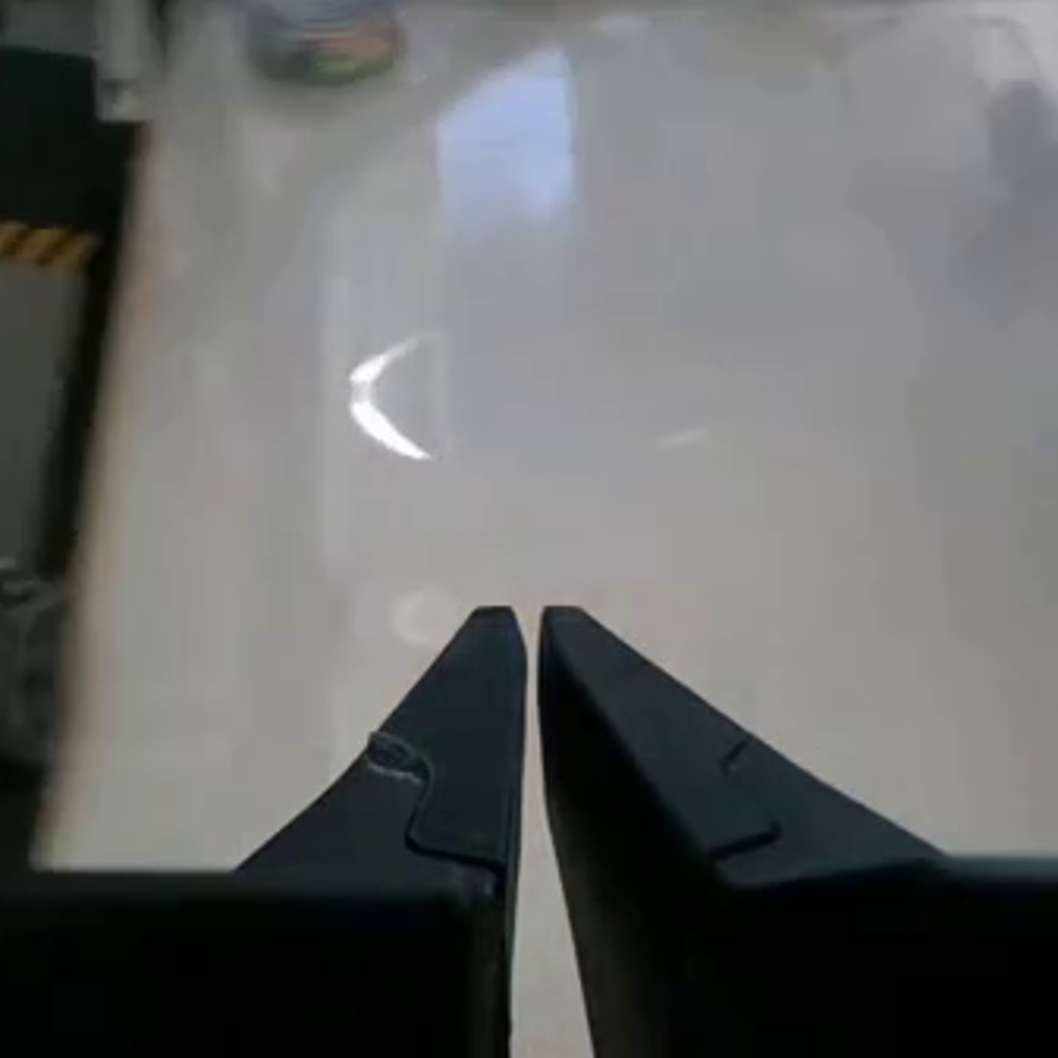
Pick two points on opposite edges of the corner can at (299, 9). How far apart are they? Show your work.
Physical span ≈ 8.2 cm
Endpoints: (240, 9), (397, 9)
Span in the image = 397 - 240 = 157 px
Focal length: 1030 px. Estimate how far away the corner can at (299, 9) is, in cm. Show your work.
Distance from the camera = focal length × physical span / span in the image = 1030 × 8.2 / 157 = 53.8 cm
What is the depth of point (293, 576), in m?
0.390
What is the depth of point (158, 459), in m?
0.416
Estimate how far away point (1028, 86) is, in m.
0.549
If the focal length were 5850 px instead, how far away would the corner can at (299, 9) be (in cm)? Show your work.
Distance from the camera = focal length × physical span / span in the image = 5850 × 8.2 / 157 = 305.5 cm
